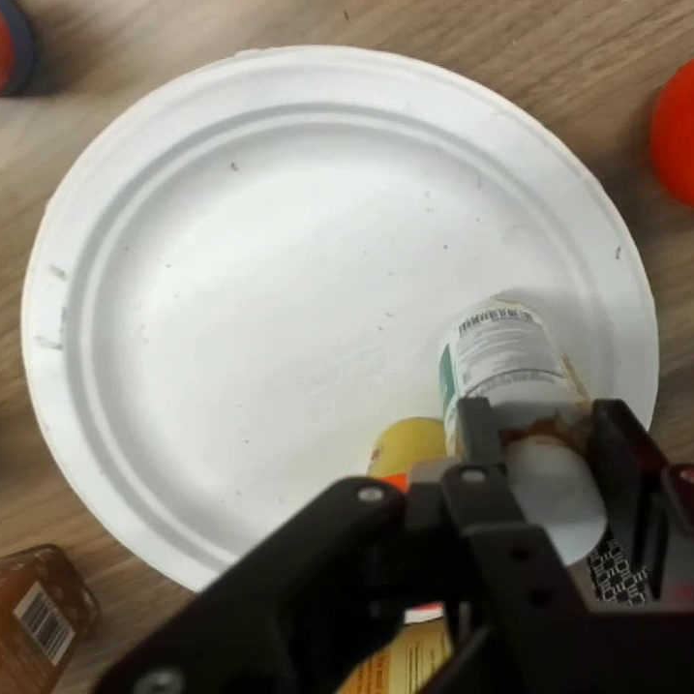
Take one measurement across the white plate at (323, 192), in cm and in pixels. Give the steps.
True size ~ 20.3 cm
Edge pixels: (31, 390), (596, 183)
Size in the image = sqrt((596 - 31)**2 + (390 - 183)**2) = 602 px
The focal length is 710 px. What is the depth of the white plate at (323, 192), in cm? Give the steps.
Distance = focal length * true size / size in the image = 710 * 20.3 / 602 = 23.9 cm
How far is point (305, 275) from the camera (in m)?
0.251
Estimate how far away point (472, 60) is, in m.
0.224
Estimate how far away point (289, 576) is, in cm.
9.9
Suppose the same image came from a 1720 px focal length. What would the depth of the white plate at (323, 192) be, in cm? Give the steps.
Distance = focal length * true size / size in the image = 1720 * 20.3 / 602 = 58.0 cm
